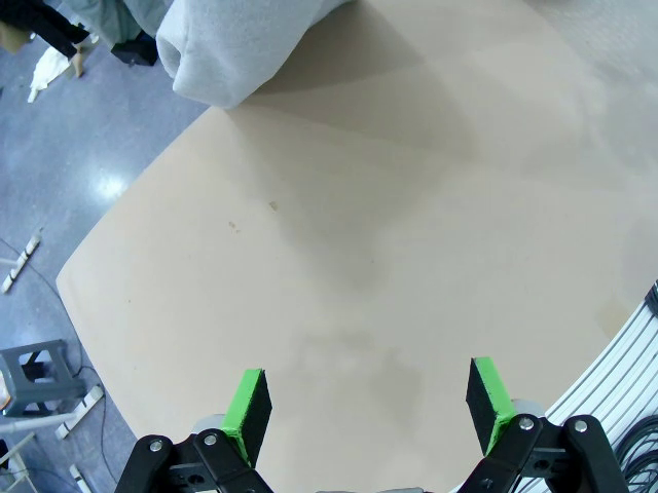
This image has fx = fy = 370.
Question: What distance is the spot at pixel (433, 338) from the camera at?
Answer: 38 cm.

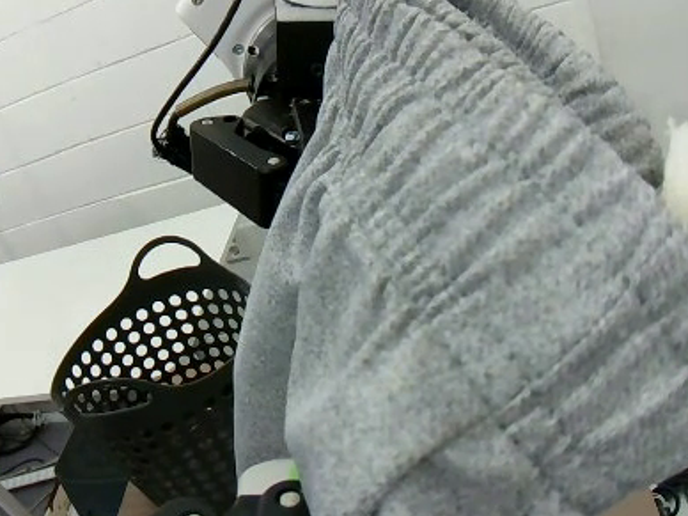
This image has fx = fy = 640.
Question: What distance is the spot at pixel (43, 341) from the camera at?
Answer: 112 cm.

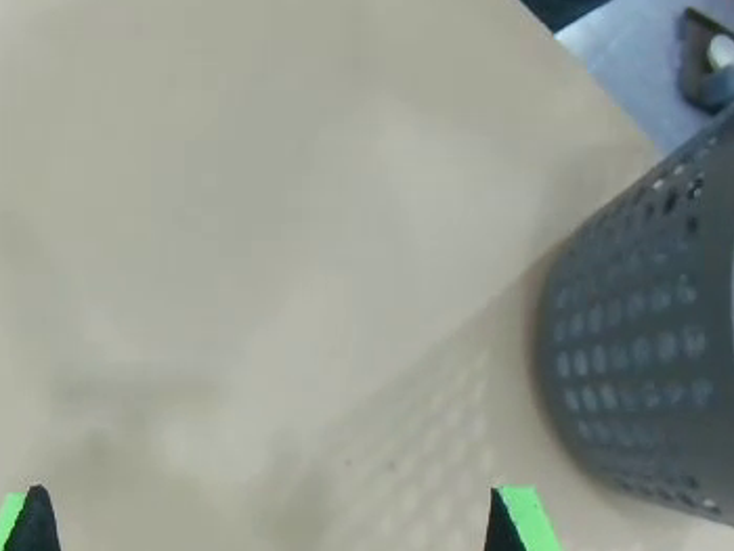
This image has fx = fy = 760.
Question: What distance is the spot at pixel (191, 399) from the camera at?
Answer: 38 cm.

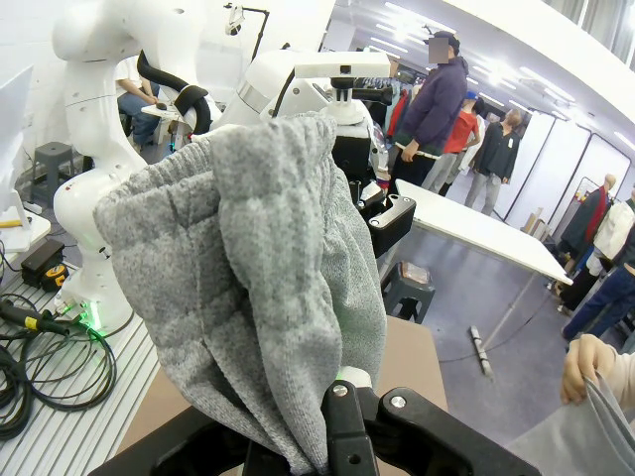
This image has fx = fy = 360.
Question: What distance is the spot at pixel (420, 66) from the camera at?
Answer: 583 cm.

